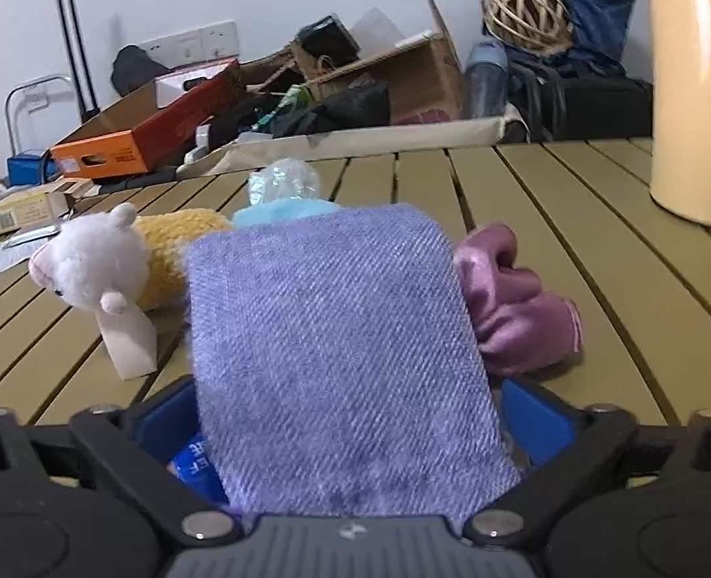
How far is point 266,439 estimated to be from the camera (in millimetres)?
132

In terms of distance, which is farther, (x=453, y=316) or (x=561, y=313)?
(x=561, y=313)

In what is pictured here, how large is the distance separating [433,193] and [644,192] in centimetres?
19.4

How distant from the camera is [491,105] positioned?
0.67 metres

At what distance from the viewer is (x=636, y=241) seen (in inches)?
11.80

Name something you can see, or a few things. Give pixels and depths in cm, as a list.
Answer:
- purple cloth (338,353): 14.9 cm

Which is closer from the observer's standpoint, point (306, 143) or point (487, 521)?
point (487, 521)

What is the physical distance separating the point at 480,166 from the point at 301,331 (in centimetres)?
40.1

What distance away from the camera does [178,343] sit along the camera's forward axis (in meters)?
0.27

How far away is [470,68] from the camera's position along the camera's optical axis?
0.70 meters

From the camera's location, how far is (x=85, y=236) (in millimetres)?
216

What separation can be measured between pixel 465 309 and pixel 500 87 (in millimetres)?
620

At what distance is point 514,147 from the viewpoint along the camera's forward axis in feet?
1.83

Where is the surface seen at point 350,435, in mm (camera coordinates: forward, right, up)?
(136, -1, -41)

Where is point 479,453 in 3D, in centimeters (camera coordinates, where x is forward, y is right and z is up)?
(14.2, 3.8, -5.0)

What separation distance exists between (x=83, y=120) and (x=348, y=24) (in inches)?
24.66

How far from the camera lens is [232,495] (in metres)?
0.12

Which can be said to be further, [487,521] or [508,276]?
[508,276]
